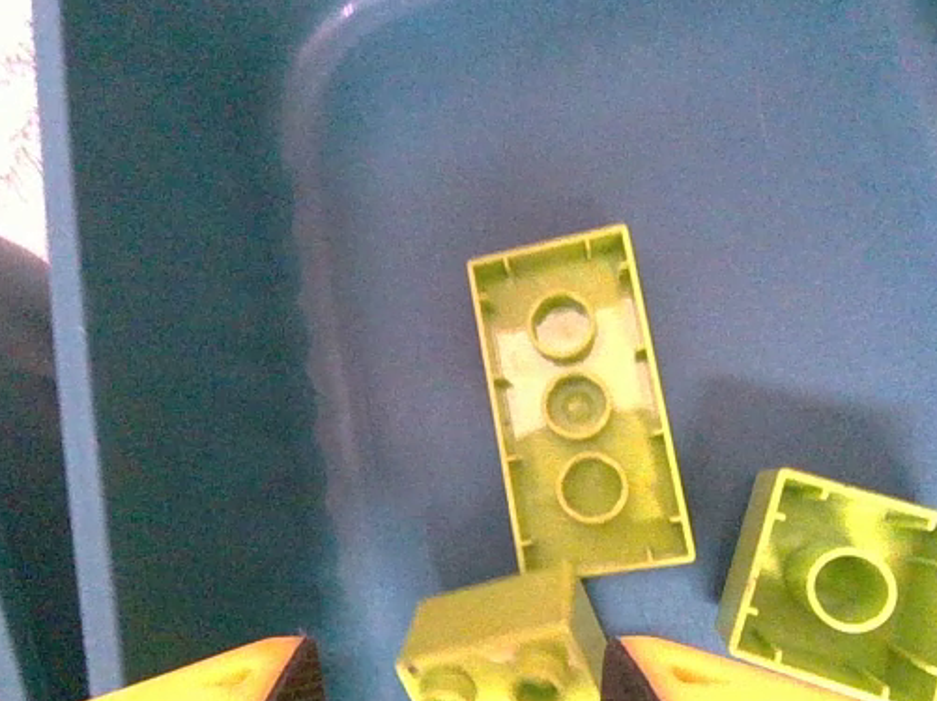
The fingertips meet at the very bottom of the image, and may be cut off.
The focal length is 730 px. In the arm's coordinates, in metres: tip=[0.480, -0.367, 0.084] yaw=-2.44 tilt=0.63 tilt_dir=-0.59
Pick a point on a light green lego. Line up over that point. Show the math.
Light green lego: pixel (502, 657)
Where the gripper would land: (490, 642)
Gap right in the image ≈ 0.002 m
Gap up in the image ≈ -0.003 m
Image right, in the arm's axes = (cos(yaw), sin(yaw)) = (cos(-2.44), sin(-2.44)) = (-0.764, -0.645)
Image up, in the arm's axes = (-sin(yaw), cos(yaw)) = (0.645, -0.764)
Move = gap right × image right + gap up × image up = 0.002 × (-0.764, -0.645) + (-0.003) × (0.645, -0.764) = (-0.003, 0.001) m
New position = tip + move = (0.480, -0.367) + (-0.003, 0.001) = (0.477, -0.366) m
Length of the move = √((-0.003)² + 0.001²) = 0.003 m
Lined up to begin with (within 0.02 m)? 0.003 < 0.02, so yes
